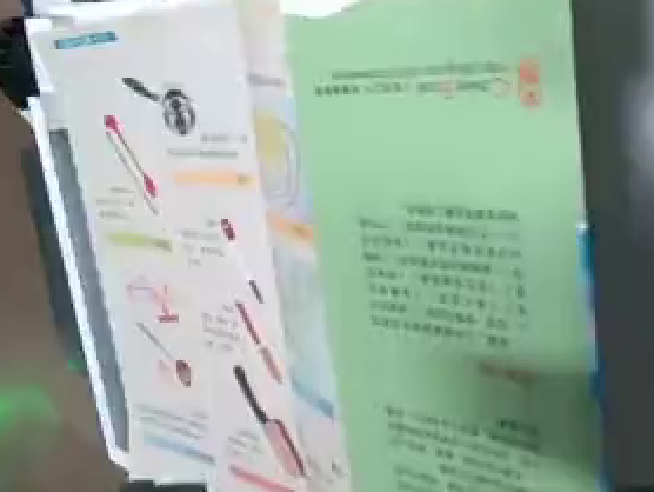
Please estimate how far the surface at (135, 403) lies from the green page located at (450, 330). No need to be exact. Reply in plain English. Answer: Straight line: 0.31 m.
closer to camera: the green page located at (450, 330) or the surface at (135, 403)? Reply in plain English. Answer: The green page located at (450, 330) is nearer.
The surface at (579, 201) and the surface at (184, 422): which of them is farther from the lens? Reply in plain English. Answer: The surface at (184, 422) is deeper.
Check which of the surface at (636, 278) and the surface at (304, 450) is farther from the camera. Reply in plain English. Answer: Farther: the surface at (304, 450)
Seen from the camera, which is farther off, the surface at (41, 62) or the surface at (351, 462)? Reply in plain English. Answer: The surface at (41, 62) is further away.
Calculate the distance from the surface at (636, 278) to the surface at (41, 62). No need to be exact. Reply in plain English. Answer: ~0.34 m
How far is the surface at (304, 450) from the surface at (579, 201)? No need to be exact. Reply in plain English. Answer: They're about 0.16 m apart.
